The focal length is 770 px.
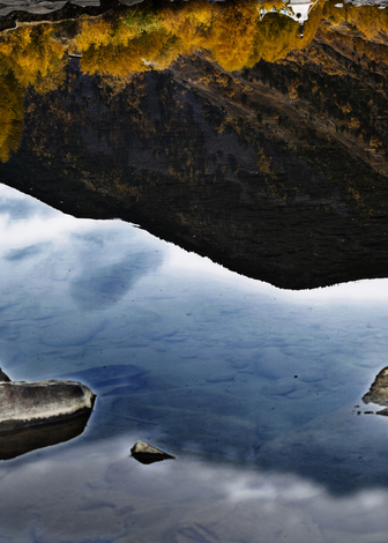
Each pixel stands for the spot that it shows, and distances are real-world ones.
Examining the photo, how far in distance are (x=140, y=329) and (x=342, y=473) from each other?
6.91 feet

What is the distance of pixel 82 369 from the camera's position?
506cm

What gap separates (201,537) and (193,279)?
124 inches

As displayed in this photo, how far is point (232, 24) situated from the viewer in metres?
24.5

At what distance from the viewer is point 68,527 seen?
140 inches

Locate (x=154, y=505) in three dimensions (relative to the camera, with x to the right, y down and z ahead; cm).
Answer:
(-18, 108, 365)

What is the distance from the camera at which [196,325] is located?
17.9 ft

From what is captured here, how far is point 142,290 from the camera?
6.22m

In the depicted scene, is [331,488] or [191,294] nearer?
[331,488]

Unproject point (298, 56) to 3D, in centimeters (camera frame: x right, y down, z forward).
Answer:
(232, -479, 1686)

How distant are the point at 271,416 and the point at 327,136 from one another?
256 inches

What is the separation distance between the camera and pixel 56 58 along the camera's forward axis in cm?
2003

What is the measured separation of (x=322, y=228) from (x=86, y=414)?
3.33m

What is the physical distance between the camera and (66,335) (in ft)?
18.2

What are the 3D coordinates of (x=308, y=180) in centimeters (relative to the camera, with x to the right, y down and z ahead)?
(128, -101, 850)

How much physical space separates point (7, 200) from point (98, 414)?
5098 mm

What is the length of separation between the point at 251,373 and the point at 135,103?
965 cm

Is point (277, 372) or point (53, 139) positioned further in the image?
point (53, 139)

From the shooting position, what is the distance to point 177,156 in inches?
396

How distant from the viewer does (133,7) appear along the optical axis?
118 feet

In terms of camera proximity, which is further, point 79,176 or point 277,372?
point 79,176

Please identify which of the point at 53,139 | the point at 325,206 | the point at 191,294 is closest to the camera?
the point at 191,294

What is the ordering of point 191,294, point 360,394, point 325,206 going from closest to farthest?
point 360,394
point 191,294
point 325,206
